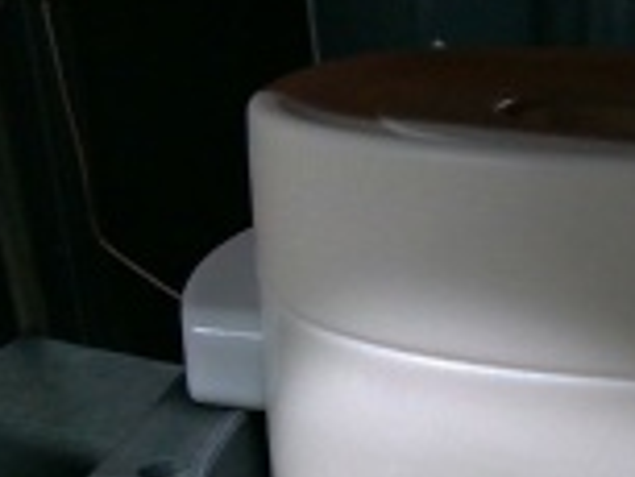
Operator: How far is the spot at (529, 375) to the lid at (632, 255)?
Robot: about 0.011 metres
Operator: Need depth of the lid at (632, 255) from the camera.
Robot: about 0.054 metres
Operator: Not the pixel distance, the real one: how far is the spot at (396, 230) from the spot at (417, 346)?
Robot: about 0.008 metres
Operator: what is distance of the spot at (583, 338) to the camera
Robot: about 0.057 metres
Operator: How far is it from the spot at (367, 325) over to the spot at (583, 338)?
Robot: about 0.015 metres
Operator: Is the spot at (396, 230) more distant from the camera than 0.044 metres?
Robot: yep
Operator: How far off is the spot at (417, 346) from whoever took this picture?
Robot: about 0.062 metres
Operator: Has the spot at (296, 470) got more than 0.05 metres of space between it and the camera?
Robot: yep
